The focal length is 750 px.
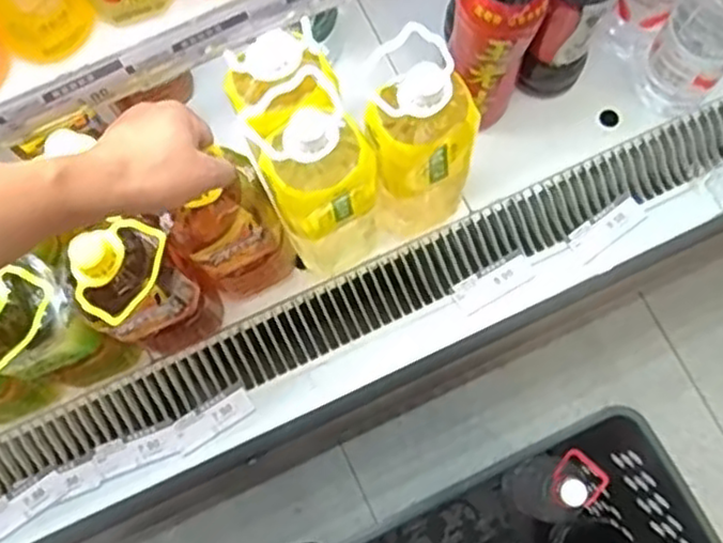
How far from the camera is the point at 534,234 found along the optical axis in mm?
960

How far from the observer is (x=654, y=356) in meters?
1.421

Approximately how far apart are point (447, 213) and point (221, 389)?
1.172 feet

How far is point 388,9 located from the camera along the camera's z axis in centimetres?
97.2

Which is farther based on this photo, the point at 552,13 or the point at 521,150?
the point at 521,150

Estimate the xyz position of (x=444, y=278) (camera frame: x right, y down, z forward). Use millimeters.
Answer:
(105, 9, 951)

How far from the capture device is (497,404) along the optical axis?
55.86 inches

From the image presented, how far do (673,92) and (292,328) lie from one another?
59.6cm

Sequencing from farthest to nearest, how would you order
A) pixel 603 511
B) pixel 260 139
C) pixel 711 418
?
pixel 711 418
pixel 603 511
pixel 260 139

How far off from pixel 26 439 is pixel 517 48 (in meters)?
0.735

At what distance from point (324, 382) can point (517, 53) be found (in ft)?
1.464

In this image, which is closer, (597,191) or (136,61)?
(136,61)

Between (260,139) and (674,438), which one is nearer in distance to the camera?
(260,139)

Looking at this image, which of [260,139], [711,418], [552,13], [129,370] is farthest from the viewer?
[711,418]

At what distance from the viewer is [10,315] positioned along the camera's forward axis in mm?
672

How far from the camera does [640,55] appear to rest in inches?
39.81

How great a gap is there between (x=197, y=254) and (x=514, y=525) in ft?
2.769

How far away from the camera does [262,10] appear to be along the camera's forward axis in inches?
23.18

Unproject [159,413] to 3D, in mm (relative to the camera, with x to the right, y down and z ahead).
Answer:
(-249, 175, 928)

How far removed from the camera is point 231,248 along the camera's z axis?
72.1cm

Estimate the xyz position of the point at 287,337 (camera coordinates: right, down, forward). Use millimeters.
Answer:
(-92, 82, 933)

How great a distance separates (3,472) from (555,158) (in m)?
0.795

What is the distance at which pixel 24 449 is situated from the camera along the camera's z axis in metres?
0.919
